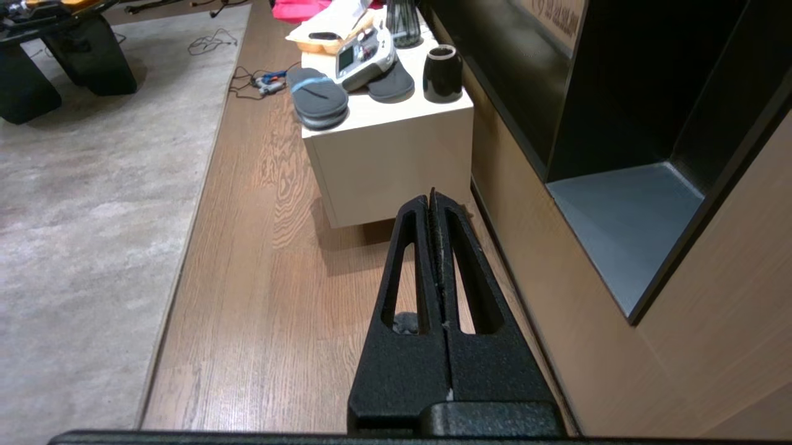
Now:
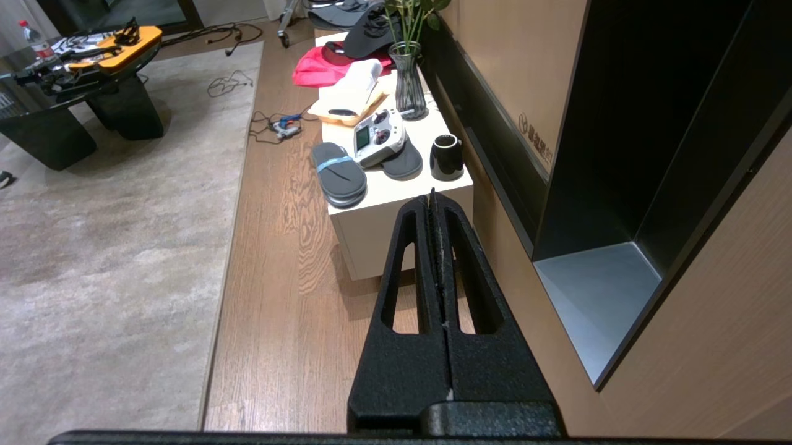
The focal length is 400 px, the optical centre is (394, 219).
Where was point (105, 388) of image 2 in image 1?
[40, 348]
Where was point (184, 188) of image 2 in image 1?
[154, 142]
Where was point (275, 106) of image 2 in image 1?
[259, 63]
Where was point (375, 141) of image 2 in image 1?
[359, 59]
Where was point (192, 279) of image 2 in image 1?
[154, 233]
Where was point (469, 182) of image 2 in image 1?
[468, 104]
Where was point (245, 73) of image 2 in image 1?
[230, 33]
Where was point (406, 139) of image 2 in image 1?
[395, 59]
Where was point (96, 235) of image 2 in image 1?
[51, 188]
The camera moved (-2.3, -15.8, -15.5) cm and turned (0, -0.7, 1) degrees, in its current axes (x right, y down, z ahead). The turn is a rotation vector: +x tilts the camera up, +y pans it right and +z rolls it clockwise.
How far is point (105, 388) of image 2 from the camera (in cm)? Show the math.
Same point in image 1: (40, 348)
Lens distortion: small
Corrected for the turn = (40, 348) rotated by (0, 0.7, -1) degrees = (51, 353)
Disparity in x = 51 - 105 = -54 px
Pixels from centre = 51 - 394 = -343 px
Depth = (focal length · move right - pixels from centre · move ahead) / disparity = (400 · (-2.3) - (-343) · (-15.5)) / (-54) = (-920 - 5316.5) / (-54) = -6236.5 / (-54) = 115.5 cm
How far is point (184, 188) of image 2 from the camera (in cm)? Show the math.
Same point in image 1: (154, 142)
Lens distortion: small
Corrected for the turn = (154, 142) rotated by (0, 0.7, -1) degrees = (159, 147)
Disparity in y = 147 - 188 = -41 px
Pixels from centre = 147 - 219 = -72 px
Depth = (focal length · move down - pixels from centre · move ahead) / disparity = (400 · (-15.8) - (-72) · (-15.5)) / (-41) = (-6320 - 1116) / (-41) = -7436 / (-41) = 181.4 cm
